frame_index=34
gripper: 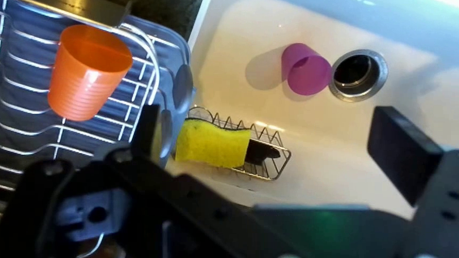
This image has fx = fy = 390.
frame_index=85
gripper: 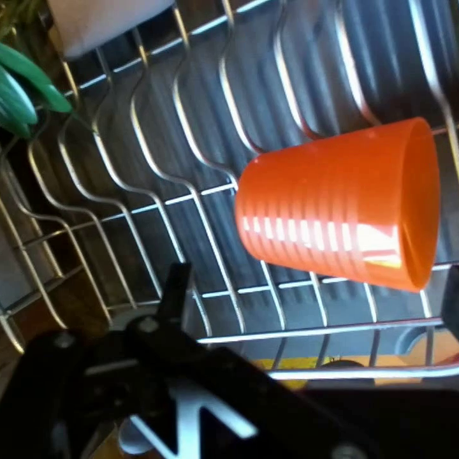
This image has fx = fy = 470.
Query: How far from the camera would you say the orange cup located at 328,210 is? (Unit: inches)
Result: About 7.8 inches
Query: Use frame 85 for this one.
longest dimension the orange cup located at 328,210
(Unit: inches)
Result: About 3.7 inches
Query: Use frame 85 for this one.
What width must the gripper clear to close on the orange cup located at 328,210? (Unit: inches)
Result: About 2.5 inches
